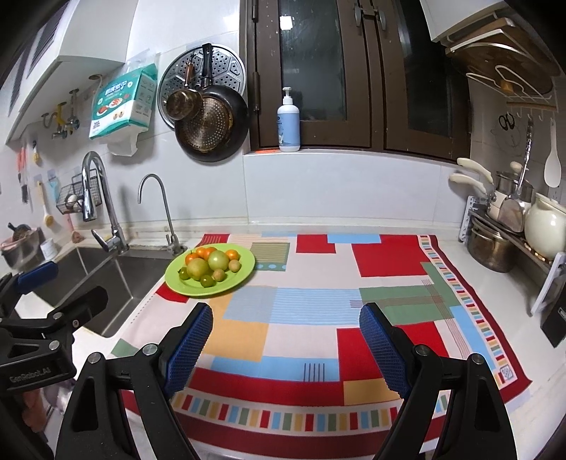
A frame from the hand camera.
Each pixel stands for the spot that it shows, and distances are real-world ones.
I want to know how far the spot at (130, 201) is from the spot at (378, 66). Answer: 96.0 centimetres.
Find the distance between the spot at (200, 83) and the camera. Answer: 44.9 centimetres.
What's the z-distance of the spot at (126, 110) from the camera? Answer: 39.9 centimetres.
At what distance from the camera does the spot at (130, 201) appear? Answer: 65.6 centimetres.
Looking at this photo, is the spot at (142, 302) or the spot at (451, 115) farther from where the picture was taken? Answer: The spot at (451, 115).
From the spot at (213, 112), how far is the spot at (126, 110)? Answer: 26.8 centimetres.
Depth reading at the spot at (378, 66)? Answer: 44.9 centimetres.
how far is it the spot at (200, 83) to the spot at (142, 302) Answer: 57.5 centimetres.
